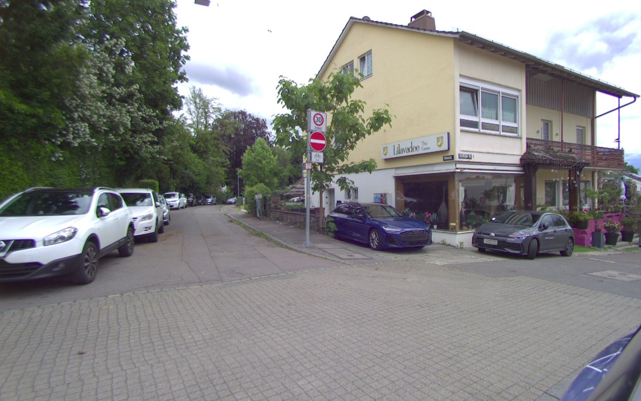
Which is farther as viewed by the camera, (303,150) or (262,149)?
(262,149)

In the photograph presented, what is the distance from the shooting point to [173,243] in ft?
33.9

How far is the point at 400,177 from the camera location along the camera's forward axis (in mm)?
14631

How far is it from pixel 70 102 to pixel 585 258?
51.4 feet

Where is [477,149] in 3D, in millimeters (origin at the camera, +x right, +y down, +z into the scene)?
(5743, -1798, 12556)

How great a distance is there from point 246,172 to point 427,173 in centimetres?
3399

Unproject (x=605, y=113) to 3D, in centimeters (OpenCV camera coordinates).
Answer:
(1687, -496, 2034)

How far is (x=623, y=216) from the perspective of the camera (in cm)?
1877

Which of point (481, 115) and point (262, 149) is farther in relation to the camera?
point (262, 149)

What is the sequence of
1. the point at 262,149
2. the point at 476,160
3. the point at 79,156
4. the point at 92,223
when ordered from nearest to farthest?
the point at 92,223 < the point at 79,156 < the point at 476,160 < the point at 262,149

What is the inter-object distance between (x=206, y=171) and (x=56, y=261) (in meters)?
50.6

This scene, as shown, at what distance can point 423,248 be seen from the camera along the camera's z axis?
439 inches

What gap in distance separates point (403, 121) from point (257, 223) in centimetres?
821

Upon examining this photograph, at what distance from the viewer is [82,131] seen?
33.3ft

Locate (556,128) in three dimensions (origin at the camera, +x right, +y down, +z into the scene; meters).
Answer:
(12.56, -3.67, 18.32)

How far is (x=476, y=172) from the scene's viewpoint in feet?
43.0

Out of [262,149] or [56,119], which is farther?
[262,149]

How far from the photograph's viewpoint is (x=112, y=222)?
6.94 metres

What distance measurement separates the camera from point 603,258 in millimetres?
11326

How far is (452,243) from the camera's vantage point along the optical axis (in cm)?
1222

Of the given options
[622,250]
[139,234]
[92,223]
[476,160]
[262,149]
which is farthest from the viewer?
[262,149]

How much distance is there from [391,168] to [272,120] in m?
5.38

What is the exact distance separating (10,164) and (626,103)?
89.7ft
